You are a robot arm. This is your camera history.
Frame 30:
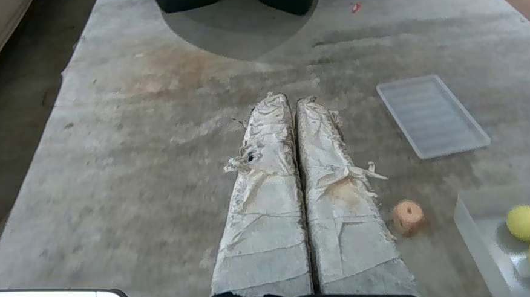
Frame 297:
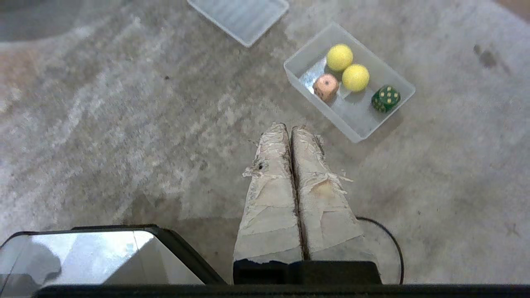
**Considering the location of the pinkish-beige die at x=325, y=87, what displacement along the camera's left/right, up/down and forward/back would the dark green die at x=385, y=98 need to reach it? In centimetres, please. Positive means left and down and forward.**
13.9, -3.1, 2.3

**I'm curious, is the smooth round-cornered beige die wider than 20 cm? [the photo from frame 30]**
No

